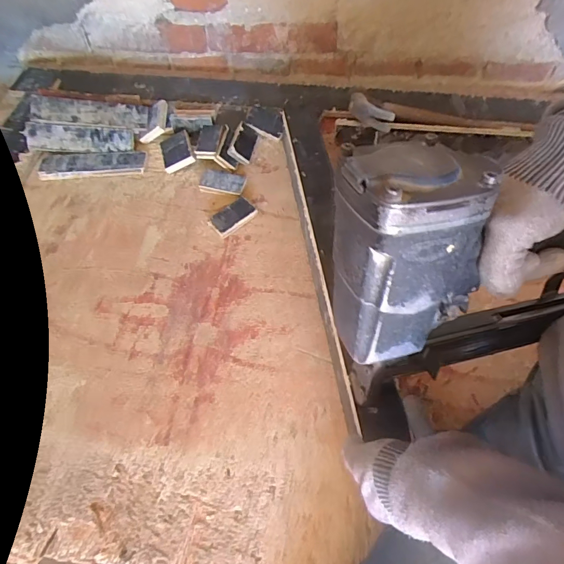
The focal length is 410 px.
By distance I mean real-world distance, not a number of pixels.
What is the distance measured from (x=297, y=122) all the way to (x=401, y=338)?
0.431m

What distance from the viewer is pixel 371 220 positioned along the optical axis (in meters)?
0.219

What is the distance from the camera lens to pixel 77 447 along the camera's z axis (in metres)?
0.442

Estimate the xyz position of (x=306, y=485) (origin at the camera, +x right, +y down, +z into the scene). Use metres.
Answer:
(0.025, 0.210, 0.421)

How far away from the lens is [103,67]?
2.689 ft

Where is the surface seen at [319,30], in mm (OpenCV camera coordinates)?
(67, -456, 741)

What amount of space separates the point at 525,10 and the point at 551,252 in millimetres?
614

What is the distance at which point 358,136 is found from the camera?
65.2 centimetres

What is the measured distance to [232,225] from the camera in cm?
57.9

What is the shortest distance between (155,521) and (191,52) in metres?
0.774

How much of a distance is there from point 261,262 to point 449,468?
1.163 feet

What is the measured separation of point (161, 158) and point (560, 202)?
573mm

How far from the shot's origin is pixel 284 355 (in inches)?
19.12

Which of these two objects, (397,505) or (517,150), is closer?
(397,505)

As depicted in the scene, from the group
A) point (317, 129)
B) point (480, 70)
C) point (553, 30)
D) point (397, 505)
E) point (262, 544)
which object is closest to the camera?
point (397, 505)

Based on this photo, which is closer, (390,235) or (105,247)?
(390,235)

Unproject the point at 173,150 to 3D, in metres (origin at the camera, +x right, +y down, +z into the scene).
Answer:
(-0.174, -0.210, 0.655)

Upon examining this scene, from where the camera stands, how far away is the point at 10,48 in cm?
77.1

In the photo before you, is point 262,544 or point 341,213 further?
point 262,544

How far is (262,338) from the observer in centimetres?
50.0

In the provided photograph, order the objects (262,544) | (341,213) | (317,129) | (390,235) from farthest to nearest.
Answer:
(317,129), (262,544), (341,213), (390,235)

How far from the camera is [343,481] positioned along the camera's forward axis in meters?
0.424

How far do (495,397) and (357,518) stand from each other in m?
0.201
